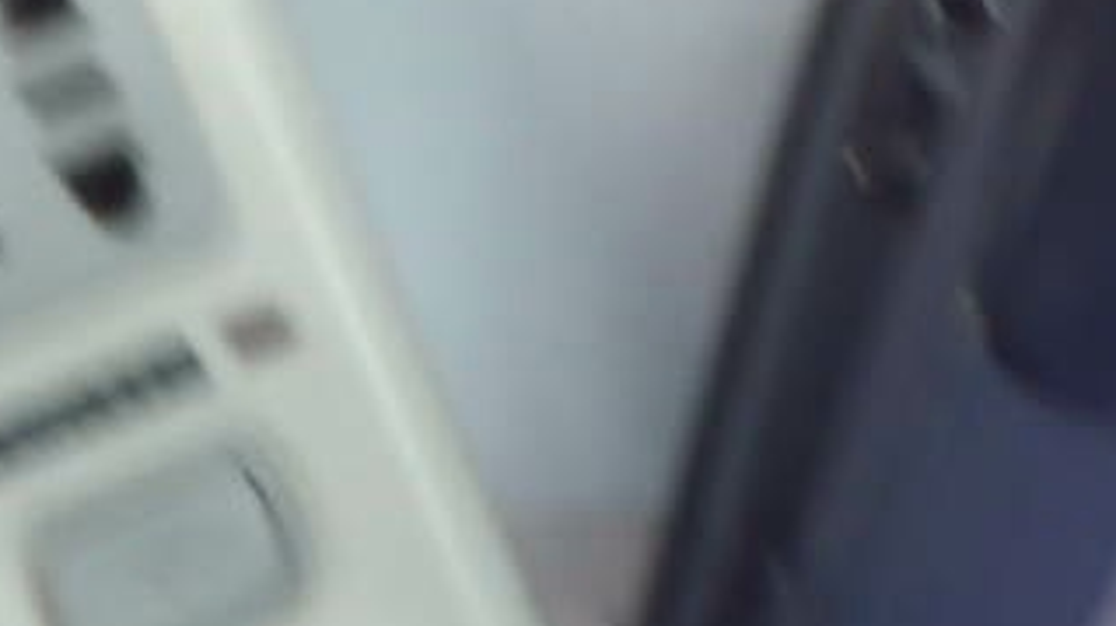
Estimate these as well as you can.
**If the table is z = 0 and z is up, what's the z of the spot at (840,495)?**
It's 37 mm up.

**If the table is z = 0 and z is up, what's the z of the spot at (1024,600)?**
Its height is 43 mm.

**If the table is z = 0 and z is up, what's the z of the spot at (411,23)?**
Its height is 0 mm.

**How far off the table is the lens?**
The camera is at 173 mm.

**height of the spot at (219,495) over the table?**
Its height is 36 mm.

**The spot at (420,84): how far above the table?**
It's 0 mm up.

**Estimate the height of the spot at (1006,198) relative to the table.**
Its height is 50 mm.

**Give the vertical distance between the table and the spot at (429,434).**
It's 33 mm up.

